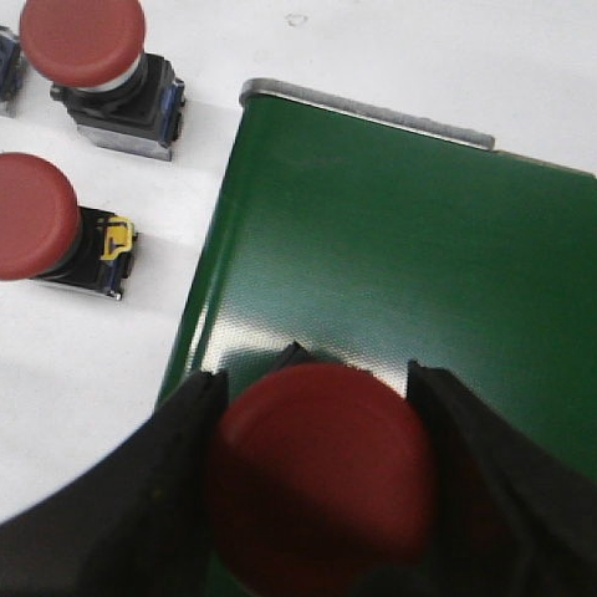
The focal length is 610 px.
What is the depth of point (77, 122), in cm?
23.0
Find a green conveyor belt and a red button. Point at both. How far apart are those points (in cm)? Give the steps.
Green conveyor belt: pixel (449, 286), depth ≈ 18.2 cm
Red button: pixel (322, 475), depth ≈ 9.8 cm
Gap in the image plane ≈ 4.8 cm
Depth gap = 18.2 − 9.8 = 8.4 cm
Distance = √(gap in the image plane² + depth gap²) = √(4.8² + 8.4²) = 9.7 cm
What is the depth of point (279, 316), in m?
0.18
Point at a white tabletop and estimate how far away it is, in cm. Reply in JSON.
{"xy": [29, 361], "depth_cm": 24.2}
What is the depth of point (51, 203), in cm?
17.6
